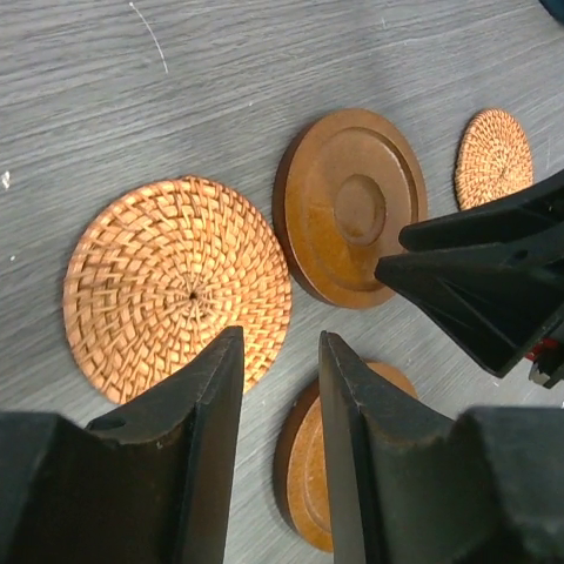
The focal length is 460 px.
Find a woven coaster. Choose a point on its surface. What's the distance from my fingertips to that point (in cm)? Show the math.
Where the fingertips would meet: pixel (278, 336), depth ≈ 14.9 cm
Woven coaster: pixel (178, 282), depth ≈ 19.9 cm
Ahead = object depth − fingertip depth = 19.9 − 14.9 = 5.0 cm
Right of the fingertips ≈ -4.4 cm
Down from the fingertips ≈ -1.8 cm
Straight-line distance = √(ahead² + right² + down²) = √(5.0² + (-4.4)² + (-1.8)²) = 6.9 cm
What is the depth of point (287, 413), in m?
0.245
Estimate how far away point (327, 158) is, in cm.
23.9
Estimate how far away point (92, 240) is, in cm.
17.7
